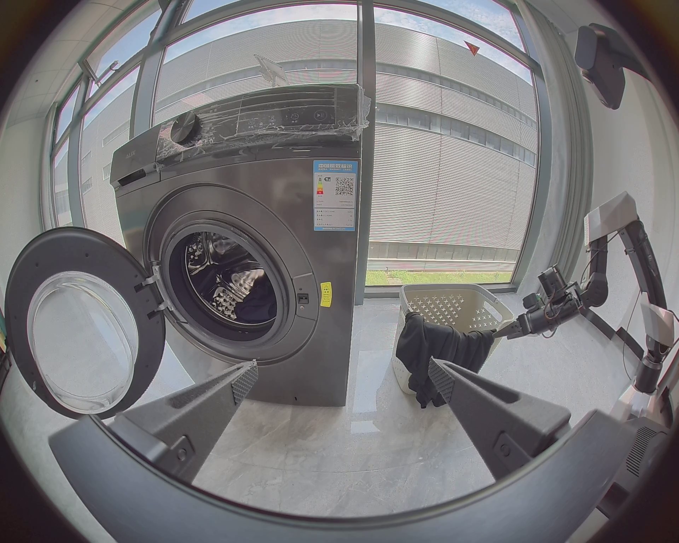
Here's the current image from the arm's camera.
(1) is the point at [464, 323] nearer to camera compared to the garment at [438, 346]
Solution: No
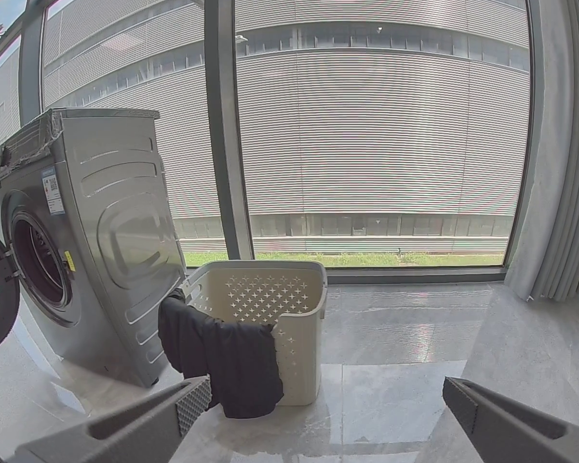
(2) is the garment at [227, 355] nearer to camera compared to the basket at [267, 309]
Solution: Yes
